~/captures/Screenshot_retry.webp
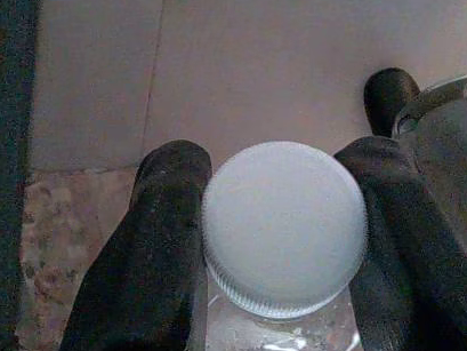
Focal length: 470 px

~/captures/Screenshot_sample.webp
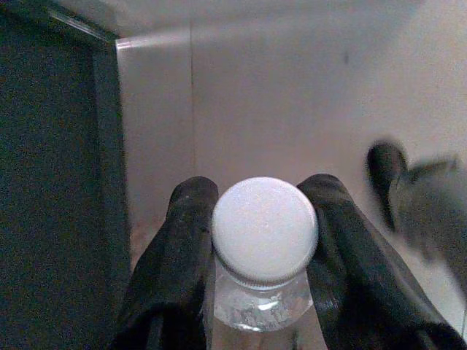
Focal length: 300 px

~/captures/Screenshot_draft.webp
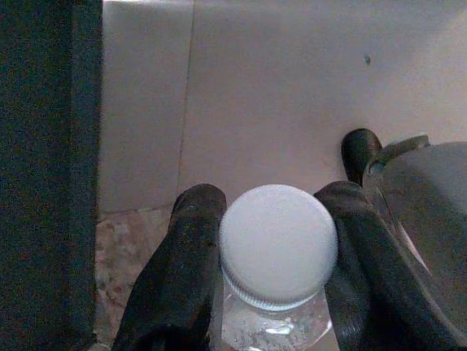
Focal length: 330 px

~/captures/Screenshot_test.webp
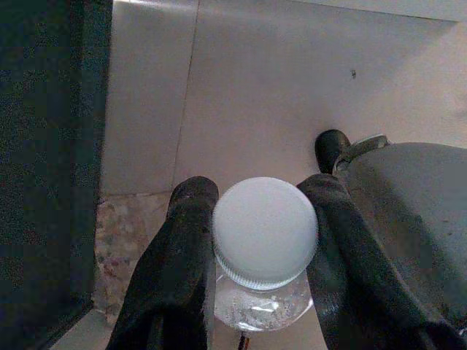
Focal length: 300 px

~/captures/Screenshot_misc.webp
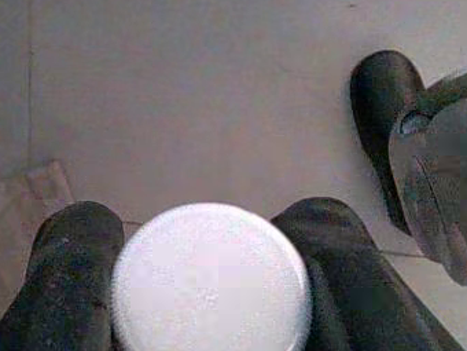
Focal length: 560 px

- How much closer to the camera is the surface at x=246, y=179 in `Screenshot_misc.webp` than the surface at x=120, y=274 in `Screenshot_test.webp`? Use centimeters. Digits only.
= 15.0
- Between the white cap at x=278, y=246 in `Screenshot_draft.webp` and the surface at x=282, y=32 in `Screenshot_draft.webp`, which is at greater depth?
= surface at x=282, y=32 in `Screenshot_draft.webp`
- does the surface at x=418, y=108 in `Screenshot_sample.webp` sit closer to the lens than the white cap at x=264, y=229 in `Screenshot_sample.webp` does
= No
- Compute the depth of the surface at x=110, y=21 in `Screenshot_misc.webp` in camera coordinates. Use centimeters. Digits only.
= 66.4
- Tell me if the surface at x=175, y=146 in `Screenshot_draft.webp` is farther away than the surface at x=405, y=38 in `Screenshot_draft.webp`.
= Yes
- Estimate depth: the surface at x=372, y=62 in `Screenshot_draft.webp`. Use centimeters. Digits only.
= 60.1
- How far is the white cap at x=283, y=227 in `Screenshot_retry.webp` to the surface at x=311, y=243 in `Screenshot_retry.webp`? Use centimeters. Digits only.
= 0.5
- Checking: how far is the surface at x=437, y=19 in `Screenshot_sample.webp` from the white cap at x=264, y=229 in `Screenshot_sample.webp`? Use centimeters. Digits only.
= 70.4
